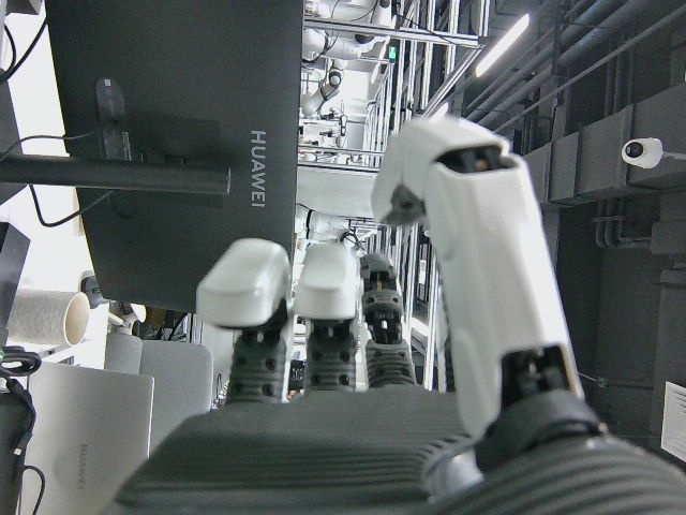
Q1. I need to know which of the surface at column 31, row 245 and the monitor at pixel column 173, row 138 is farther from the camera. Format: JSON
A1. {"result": "surface at column 31, row 245"}

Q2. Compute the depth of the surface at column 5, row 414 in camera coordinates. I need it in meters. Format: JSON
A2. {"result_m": 0.664}

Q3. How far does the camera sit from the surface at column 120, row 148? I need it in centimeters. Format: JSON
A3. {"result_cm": 67.1}

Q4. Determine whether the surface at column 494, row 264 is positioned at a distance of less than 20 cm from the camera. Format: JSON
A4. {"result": true}

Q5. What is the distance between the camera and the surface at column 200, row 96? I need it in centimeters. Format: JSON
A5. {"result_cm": 62.4}

